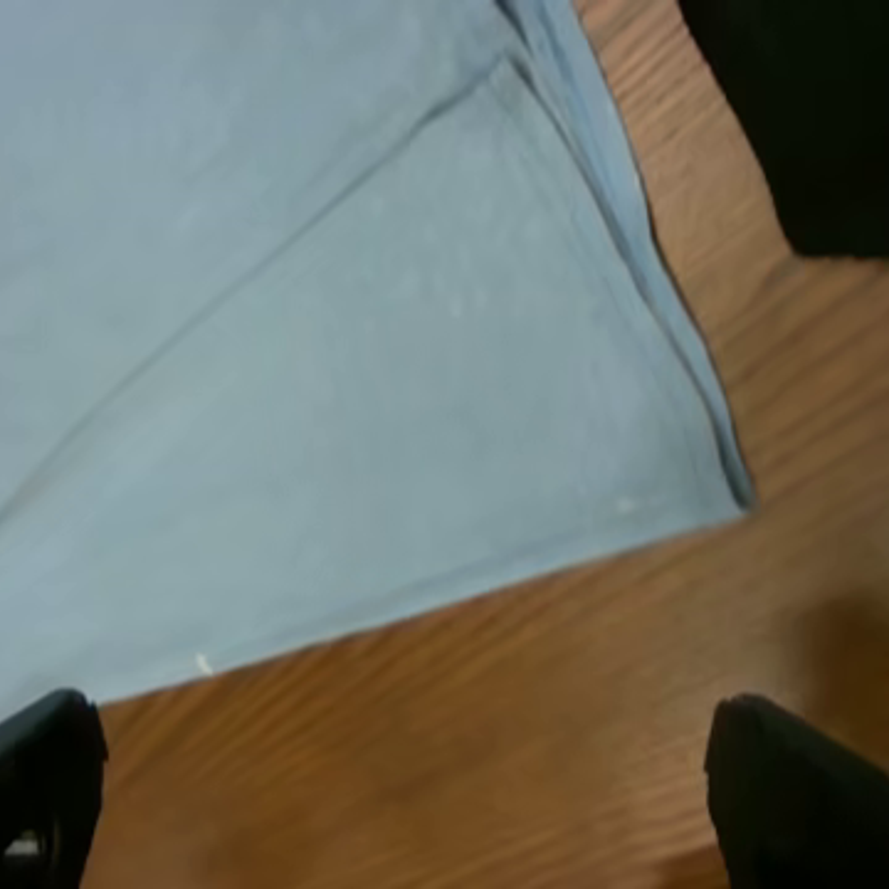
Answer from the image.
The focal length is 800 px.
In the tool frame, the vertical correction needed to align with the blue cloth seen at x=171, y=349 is 4 centimeters down.
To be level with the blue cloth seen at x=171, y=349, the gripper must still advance 27 centimeters.
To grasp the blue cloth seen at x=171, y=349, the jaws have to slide left.
